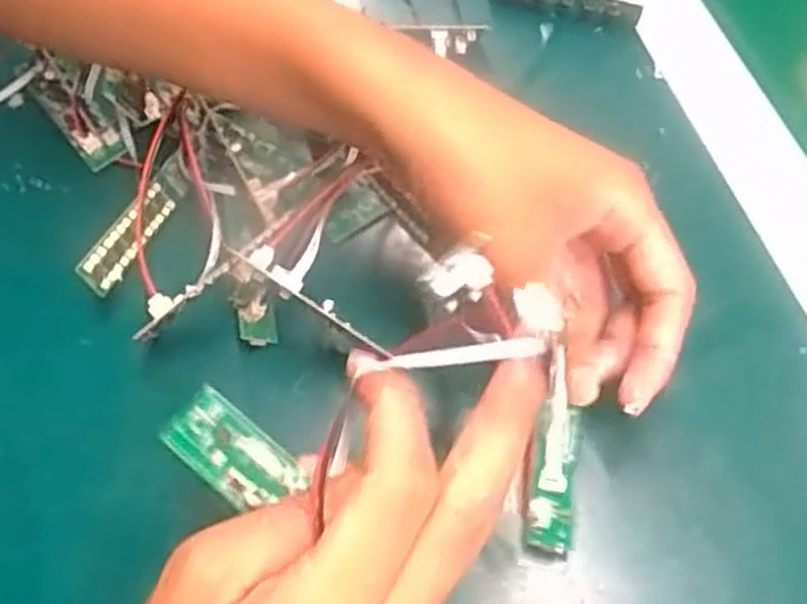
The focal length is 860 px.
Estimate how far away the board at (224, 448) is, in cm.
27.1
